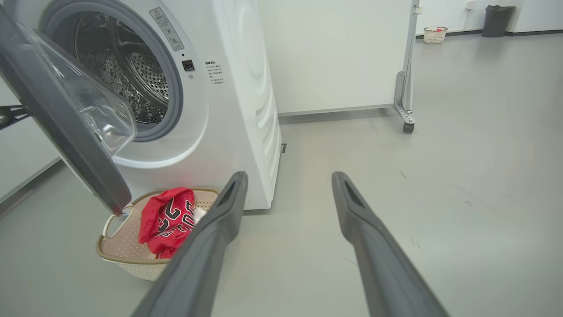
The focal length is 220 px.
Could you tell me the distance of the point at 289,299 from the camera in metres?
0.485

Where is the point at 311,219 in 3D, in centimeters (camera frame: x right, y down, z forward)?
(9.6, 13.2, 65.8)

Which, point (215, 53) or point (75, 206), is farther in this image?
point (75, 206)

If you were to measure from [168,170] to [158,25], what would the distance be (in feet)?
1.124

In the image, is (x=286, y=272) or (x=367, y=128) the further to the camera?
(x=367, y=128)

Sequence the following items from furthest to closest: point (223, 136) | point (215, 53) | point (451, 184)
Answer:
point (451, 184) → point (223, 136) → point (215, 53)

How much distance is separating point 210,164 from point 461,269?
2.134 feet

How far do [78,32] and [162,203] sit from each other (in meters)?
0.411

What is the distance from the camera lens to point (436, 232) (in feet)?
1.798

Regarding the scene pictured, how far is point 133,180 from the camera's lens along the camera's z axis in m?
0.618

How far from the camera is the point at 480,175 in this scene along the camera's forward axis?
0.672 meters

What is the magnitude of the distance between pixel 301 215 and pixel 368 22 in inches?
30.12

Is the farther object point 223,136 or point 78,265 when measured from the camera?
point 78,265

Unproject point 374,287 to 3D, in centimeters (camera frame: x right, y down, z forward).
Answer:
(2.9, 3.4, 6.5)

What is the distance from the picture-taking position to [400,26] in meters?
0.781

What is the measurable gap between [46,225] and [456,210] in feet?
5.066

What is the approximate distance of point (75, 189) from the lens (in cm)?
109.7

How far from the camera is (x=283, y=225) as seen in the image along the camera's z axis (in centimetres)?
65.8

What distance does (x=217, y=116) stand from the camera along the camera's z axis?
494mm

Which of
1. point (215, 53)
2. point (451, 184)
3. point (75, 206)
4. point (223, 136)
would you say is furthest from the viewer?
point (75, 206)

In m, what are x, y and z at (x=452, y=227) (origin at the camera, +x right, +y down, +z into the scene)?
(0.451, 0.133, 0.550)

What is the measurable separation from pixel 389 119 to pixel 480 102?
1.591 feet

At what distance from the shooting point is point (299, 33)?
2.844 feet
